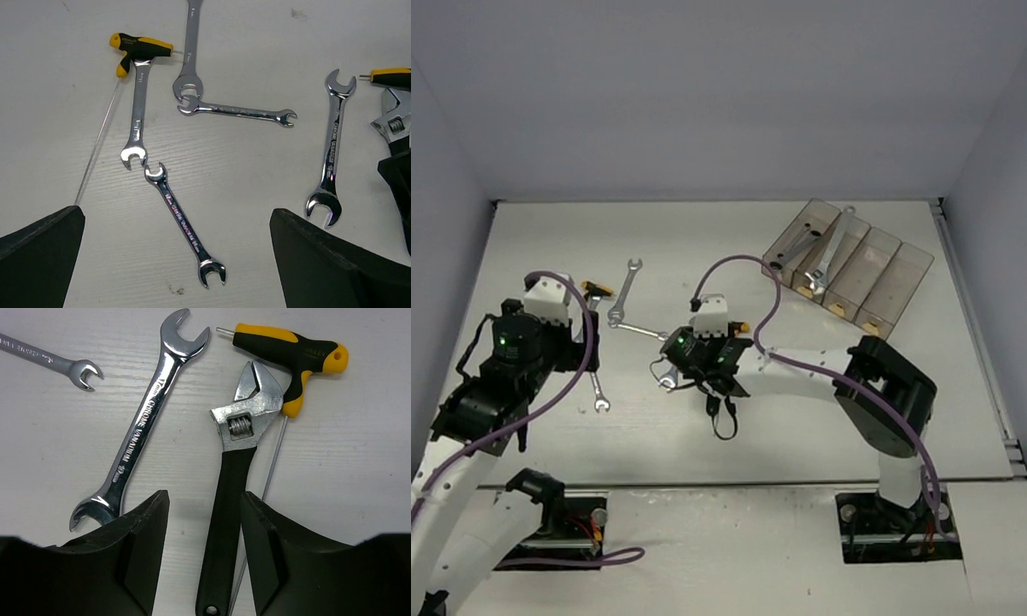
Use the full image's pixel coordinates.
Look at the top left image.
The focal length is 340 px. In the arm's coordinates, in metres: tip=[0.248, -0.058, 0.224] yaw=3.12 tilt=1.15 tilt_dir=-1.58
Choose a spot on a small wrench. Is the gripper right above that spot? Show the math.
Small wrench: at (183, 227)
Going straight down, the gripper lands at: (188, 244)
Offset right in the image ≈ -0.005 m
Offset up in the image ≈ 0.019 m
Image right, in the arm's axes = (cos(yaw), sin(yaw)) = (cos(3.12), sin(3.12)) = (-1.000, 0.022)
Image up, in the arm's axes = (-sin(yaw), cos(yaw)) = (-0.022, -1.000)
Move = offset right × image right + offset up × image up = -0.005 × (-1.000, 0.022) + 0.019 × (-0.022, -1.000) = (0.005, -0.019) m
Goal = tip + move = (0.248, -0.058) + (0.005, -0.019) = (0.253, -0.077) m
Length of the move = √(0.005² + (-0.019)²) = 0.01965 m
Lined up (within 0.02 m)? 0.01965 < 0.02, so yes
